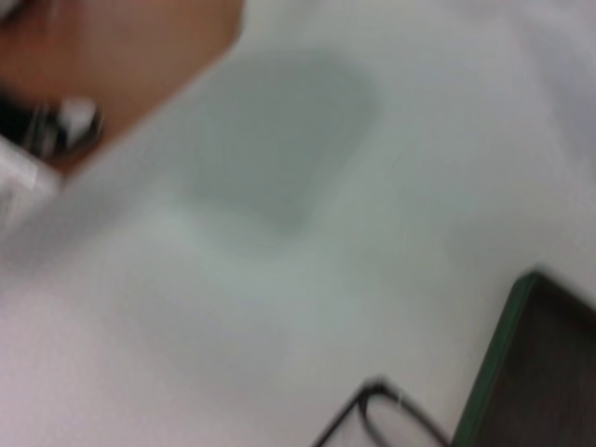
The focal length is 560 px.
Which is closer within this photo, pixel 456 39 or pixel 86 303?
pixel 86 303

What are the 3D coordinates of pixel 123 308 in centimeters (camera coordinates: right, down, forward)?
(-9.4, 4.4, 29.5)

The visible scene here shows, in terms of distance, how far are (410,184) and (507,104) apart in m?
0.127

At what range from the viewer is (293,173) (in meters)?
0.356

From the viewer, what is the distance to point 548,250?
0.389 m

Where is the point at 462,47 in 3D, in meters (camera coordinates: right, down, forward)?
(0.127, -0.143, 0.456)

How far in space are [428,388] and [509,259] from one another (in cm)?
11.1

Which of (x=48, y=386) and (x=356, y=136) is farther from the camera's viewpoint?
(x=356, y=136)

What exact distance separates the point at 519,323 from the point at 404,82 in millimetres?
190

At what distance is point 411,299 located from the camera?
1.119 feet

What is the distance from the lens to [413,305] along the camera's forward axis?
34.0 cm

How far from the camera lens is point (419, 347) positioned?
1.081 ft

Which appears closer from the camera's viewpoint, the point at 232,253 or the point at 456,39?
the point at 232,253

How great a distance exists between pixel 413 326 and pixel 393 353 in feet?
0.071

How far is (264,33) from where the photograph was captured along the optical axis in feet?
1.302

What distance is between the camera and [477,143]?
16.29 inches

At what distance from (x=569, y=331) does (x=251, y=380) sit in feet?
0.669

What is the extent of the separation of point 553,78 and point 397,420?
319mm

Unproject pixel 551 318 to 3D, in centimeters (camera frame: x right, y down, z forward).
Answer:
(15.5, 5.8, 35.7)

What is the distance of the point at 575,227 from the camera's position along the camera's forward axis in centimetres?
40.6

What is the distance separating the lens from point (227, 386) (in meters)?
0.290
